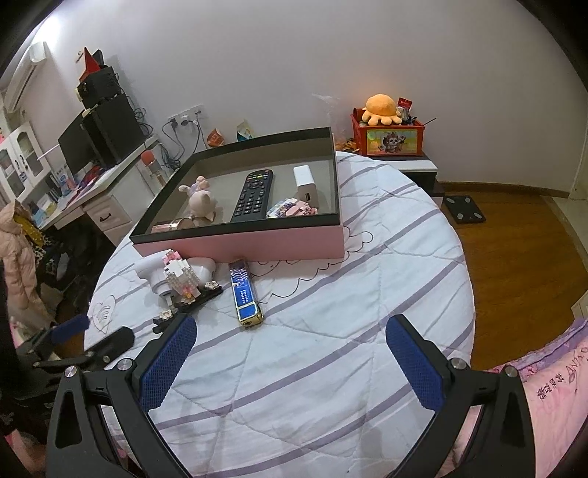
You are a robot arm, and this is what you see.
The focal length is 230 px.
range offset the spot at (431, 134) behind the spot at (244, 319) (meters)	0.79
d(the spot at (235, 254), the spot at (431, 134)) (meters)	1.34
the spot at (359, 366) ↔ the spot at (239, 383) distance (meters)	0.10
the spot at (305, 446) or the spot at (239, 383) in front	spot at (305, 446)
